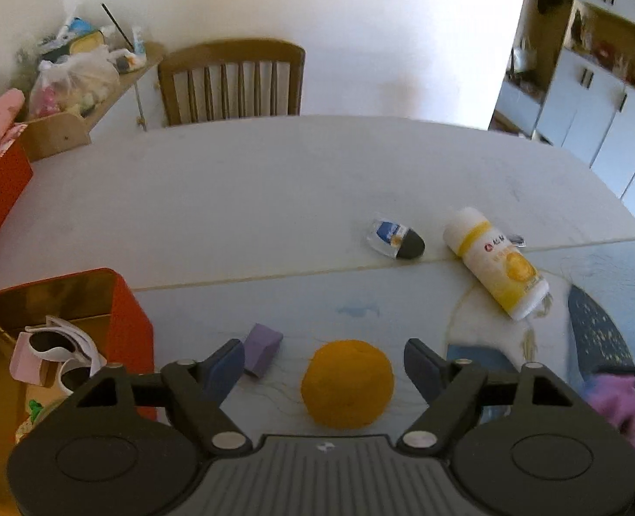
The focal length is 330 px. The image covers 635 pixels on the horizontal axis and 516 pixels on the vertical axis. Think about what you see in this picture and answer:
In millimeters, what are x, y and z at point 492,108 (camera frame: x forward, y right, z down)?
(1156, 752, -658)

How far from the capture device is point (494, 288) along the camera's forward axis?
24.3 centimetres

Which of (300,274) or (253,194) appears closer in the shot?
(300,274)

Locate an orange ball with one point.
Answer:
(347,389)

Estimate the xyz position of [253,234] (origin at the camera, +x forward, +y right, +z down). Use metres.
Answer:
(0.298, -0.060, -0.021)

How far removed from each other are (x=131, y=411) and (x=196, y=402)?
1.7 cm

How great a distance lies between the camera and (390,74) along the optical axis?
3.334ft

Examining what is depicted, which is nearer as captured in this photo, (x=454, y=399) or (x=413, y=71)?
(x=454, y=399)

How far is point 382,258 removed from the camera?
0.287m

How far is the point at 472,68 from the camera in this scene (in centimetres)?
100.9

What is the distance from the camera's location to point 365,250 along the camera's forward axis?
0.291 metres

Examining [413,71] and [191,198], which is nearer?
[191,198]

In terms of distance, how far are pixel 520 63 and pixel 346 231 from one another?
3053mm

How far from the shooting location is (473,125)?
1220mm

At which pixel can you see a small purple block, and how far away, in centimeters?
(262, 354), 20.7 centimeters

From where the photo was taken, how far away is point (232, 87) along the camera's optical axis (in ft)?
3.012

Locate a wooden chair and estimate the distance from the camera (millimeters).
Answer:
(234, 52), 823 millimeters

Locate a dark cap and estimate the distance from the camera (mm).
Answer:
(411, 245), 282 mm

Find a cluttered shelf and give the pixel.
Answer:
(89,72)

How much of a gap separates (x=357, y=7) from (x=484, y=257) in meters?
0.987

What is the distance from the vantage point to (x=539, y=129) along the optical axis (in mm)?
2027

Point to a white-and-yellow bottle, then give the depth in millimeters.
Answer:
[496,261], 241 millimeters

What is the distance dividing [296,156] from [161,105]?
0.718 m
